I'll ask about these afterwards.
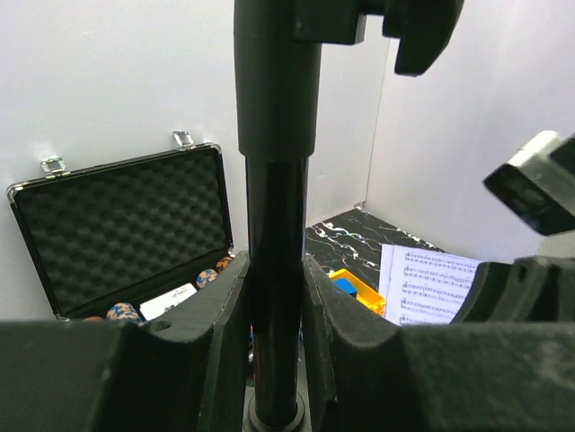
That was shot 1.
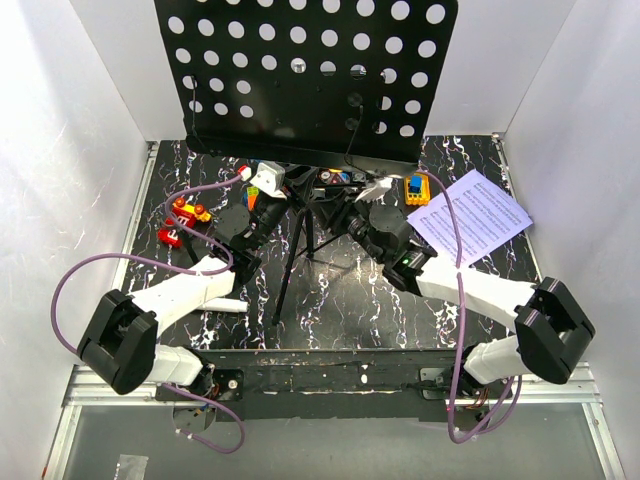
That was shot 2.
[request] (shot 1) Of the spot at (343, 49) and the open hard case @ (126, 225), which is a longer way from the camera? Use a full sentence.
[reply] Of the pair the spot at (343, 49) and the open hard case @ (126, 225), the one farther out is the spot at (343, 49).
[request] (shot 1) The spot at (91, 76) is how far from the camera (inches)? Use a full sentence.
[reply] Measured from the camera, the spot at (91, 76) is 17.8 inches away.
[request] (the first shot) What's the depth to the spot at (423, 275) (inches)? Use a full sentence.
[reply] The z-distance from the camera to the spot at (423, 275) is 25.8 inches.
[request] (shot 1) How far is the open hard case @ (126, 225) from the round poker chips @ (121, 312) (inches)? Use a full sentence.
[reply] Measured point to point, the open hard case @ (126, 225) and the round poker chips @ (121, 312) are 5.1 inches apart.
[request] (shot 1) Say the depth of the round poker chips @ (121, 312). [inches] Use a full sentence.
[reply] Seen from the camera, the round poker chips @ (121, 312) lie at a depth of 20.1 inches.
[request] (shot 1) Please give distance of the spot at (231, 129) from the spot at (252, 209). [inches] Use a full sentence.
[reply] The distance from the spot at (231, 129) to the spot at (252, 209) is 20.7 inches.
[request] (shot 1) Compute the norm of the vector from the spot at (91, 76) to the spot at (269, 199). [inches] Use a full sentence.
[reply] A string stretched from the spot at (91, 76) to the spot at (269, 199) would measure 18.2 inches.
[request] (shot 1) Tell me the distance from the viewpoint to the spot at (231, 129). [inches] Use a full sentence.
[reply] In camera coordinates, the spot at (231, 129) has a depth of 23.9 inches.
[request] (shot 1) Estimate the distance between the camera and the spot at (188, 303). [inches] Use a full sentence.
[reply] From where the picture was taken, the spot at (188, 303) is about 3.5 inches away.
